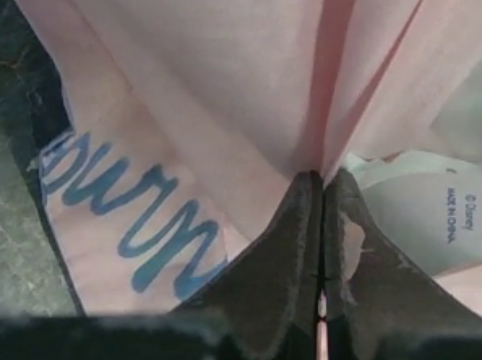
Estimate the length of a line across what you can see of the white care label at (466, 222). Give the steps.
True span ~ 2.5 cm
Edge pixels: (459, 161), (472, 263)
Apparent span = sqrt((472 - 459)**2 + (263 - 161)**2) = 103 px
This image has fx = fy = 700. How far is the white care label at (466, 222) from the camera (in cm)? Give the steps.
Distance from the camera = focal length * true span / apparent span = 700 * 2.5 / 103 = 17.0 cm
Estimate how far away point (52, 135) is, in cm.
18.4
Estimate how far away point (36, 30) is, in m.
0.174
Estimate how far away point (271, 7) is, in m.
0.130
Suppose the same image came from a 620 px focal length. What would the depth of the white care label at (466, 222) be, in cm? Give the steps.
Distance from the camera = focal length * true span / apparent span = 620 * 2.5 / 103 = 15.0 cm
